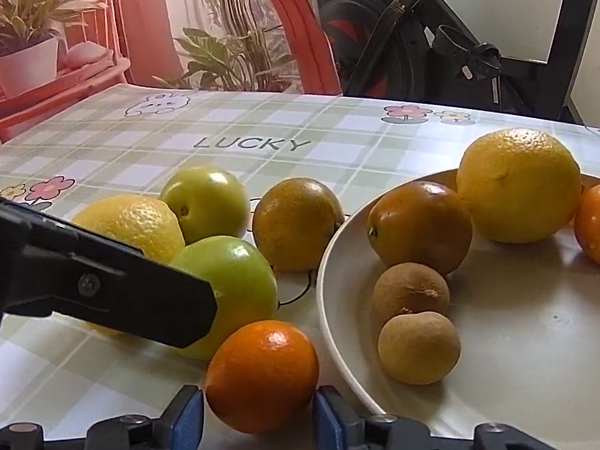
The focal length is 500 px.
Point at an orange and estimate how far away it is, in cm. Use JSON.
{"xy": [263, 370], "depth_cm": 13.4}
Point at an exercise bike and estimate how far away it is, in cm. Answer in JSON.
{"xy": [398, 39], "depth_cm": 102.6}
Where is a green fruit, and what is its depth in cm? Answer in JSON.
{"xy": [241, 279], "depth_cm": 17.2}
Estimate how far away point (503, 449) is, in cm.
7.7
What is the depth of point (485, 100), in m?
0.910
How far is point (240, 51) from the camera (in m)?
1.063
